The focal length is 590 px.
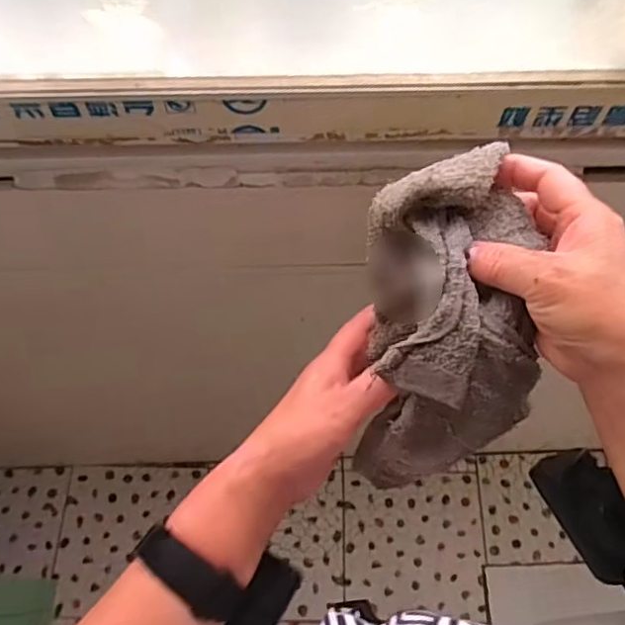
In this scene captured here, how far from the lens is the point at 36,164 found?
1.366 ft

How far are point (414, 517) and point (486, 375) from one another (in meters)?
1.046

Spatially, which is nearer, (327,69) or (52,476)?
(327,69)

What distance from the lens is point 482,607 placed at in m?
1.211

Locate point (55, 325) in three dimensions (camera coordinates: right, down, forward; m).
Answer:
(-0.622, 0.032, 1.427)

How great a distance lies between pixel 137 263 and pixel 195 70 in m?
1.256

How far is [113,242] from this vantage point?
1.514 meters

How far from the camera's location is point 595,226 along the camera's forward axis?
0.291 metres

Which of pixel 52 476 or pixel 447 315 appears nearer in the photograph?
pixel 447 315

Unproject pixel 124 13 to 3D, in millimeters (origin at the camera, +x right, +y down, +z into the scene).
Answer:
(-106, -168, 330)

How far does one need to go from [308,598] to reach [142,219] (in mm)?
1004

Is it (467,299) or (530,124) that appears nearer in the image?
(467,299)

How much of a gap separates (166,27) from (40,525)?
120.3 cm

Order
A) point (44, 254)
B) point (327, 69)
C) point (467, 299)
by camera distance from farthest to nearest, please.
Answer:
point (44, 254), point (327, 69), point (467, 299)

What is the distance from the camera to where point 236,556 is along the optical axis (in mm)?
334

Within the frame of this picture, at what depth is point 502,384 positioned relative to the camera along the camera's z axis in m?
0.328

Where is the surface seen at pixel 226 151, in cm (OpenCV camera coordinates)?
(-6.0, -11.3, 41.6)

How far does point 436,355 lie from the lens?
12.93 inches

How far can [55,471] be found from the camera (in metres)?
1.296

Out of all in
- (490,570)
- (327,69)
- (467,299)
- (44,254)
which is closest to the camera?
(467,299)

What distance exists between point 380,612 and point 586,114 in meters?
1.127

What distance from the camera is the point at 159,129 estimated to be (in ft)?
1.297

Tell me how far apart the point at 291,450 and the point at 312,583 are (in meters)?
0.999
